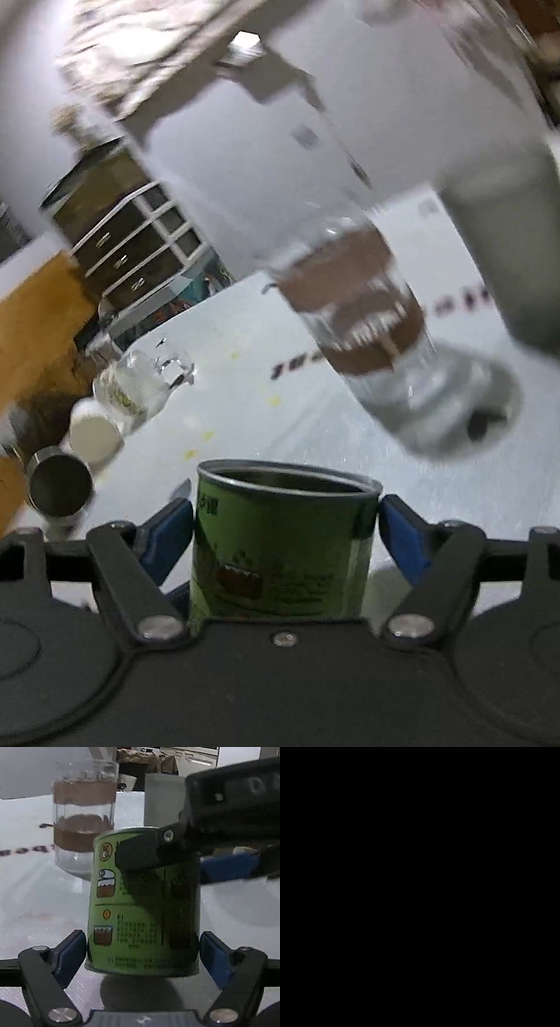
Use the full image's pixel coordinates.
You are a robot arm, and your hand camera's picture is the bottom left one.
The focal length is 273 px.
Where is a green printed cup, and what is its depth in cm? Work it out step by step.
Position in the image: (143, 902)
Endpoints: (89, 900), (199, 903)
Apparent span = √((199 − 89)² + (903 − 900)²) = 110 px
True span ≈ 5.9 cm
Distance = focal length × true span / apparent span = 273 × 5.9 / 110 = 14.6 cm
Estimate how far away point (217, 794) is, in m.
0.09
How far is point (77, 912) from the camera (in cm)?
25.3
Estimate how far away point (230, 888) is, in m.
0.33
